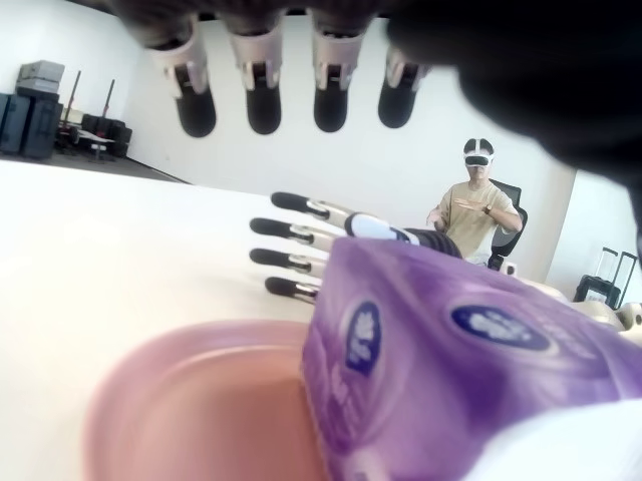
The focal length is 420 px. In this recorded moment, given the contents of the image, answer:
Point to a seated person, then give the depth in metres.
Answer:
(471, 205), 2.046 metres

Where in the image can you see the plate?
[192, 402]

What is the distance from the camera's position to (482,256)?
2046 mm

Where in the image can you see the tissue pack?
[451,372]

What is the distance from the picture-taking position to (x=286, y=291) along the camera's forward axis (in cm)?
32.0

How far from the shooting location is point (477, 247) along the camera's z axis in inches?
80.18
